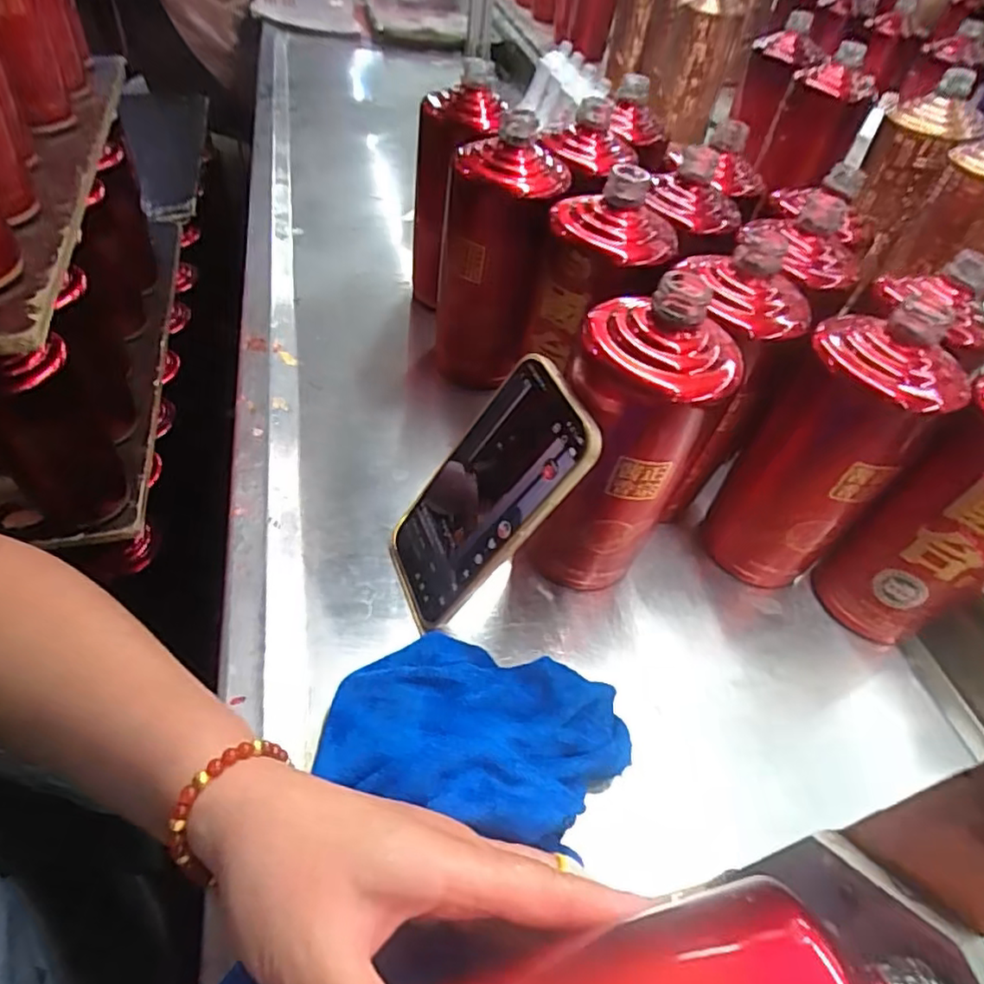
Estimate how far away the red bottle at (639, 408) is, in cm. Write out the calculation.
Opposite edges: (703, 282), (535, 572)
Physical span parallel to the image plane: about 19.2 cm
Apparent span = sqrt((703 - 535)^2 + (572 - 282)^2) = 335 px
Focal length: about 630 px
Distance from the camera = focal length * physical span / apparent span = 630 * 19.2 / 335 = 36.1 cm
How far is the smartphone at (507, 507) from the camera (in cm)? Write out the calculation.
Opposite edges: (574, 394), (410, 610)
Physical span parallel to the image plane: about 15.4 cm
Apparent span = sqrt((574 - 410)^2 + (610 - 394)^2) = 271 px
Distance from the camera = focal length * physical span / apparent span = 630 * 15.4 / 271 = 35.8 cm
